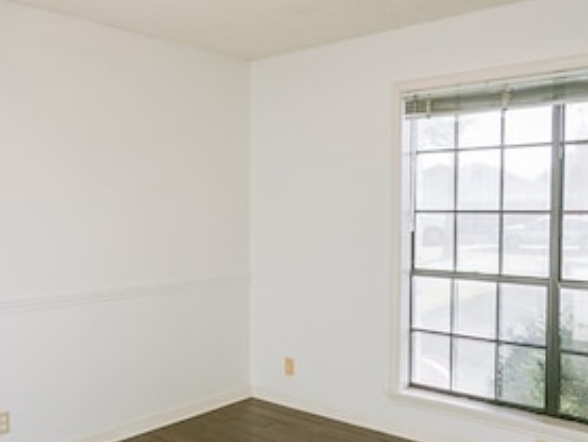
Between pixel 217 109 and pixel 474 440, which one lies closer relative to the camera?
pixel 474 440

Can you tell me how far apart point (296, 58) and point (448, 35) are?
1.12m

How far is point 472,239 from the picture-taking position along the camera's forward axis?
3.96 meters

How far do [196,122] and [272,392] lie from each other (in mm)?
2093

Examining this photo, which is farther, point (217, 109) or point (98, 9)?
point (217, 109)

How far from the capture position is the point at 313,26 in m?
3.85

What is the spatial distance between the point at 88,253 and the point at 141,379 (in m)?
0.93

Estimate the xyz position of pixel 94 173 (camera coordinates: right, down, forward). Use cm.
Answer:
(-123, -29, 365)

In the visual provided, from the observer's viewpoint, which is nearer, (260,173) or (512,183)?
(512,183)

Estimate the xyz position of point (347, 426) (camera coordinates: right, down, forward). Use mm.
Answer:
(330, 1374, 4205)

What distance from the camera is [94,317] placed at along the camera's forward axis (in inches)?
144

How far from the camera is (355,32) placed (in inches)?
159

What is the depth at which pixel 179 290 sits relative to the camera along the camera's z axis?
4232 millimetres

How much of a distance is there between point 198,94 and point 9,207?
166 centimetres

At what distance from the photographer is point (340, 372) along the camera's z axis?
431 cm

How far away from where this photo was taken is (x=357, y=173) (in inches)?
166

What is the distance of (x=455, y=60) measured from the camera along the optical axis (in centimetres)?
383

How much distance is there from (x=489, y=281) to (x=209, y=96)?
7.35 feet

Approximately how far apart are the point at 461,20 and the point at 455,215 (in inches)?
45.6

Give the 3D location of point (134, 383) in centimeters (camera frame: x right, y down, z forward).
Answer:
(-105, 106, 390)

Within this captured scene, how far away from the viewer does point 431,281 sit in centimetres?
411
